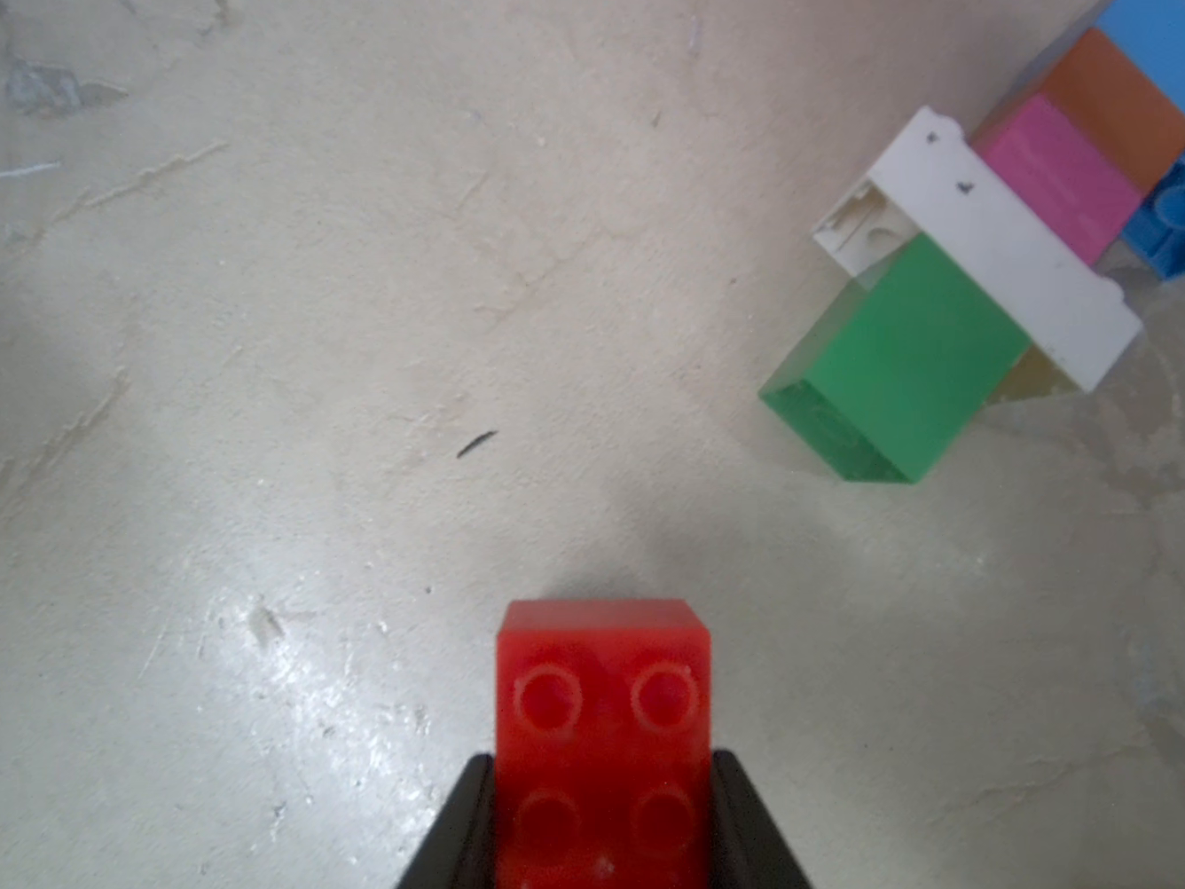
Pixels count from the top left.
Where along the depth axis is the pink brick, counting from the camera?
Answer:
In this image, the depth of the pink brick is roughly 12.5 cm.
Can I get the width of the pink brick?
Answer:
The breadth of the pink brick is about 1.9 cm.
Length of the pink brick (longest side)?
Answer:
The span of the pink brick along its longest direction is 3.3 cm.
